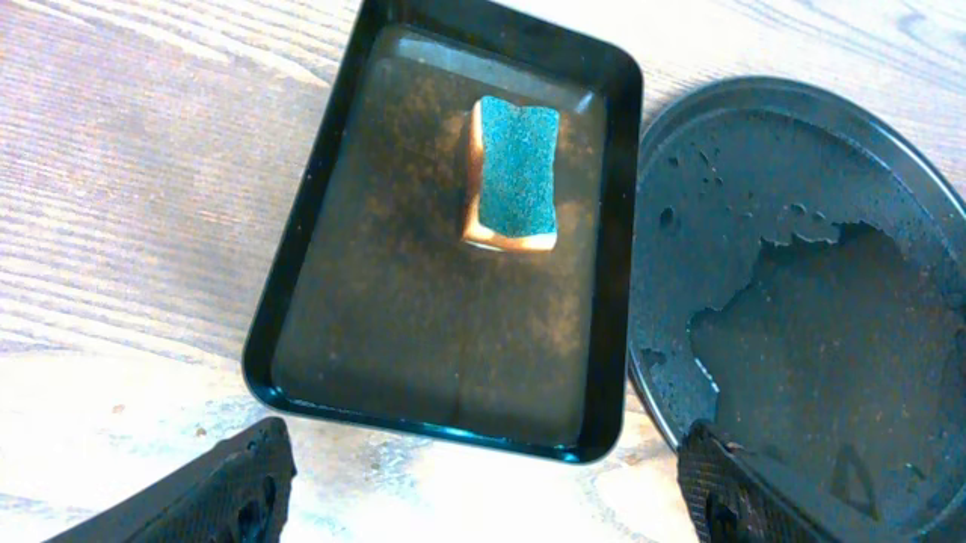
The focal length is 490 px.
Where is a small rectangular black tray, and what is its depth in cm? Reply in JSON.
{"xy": [427, 337], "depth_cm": 27.4}
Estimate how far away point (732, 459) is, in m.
0.077
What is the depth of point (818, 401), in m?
0.330
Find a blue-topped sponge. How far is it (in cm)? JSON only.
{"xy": [510, 216], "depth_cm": 28.2}
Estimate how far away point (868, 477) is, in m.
0.322
